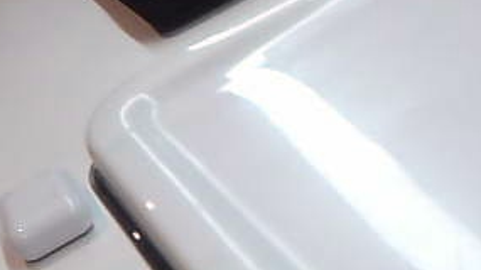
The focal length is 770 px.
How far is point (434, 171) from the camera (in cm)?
12.6
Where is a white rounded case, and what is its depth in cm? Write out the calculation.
Position in the image: (46, 216)
Edge pixels: (4, 237), (81, 192)
Size in pixels = √((81 - 4)² + (237 - 192)²) = 89 px
Physical size ≈ 4.3 cm
Distance from the camera = focal length · physical size / size in pixels = 770 · 4.3 / 89 = 37.2 cm
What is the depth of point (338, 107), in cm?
14.3
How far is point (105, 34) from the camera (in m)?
0.59
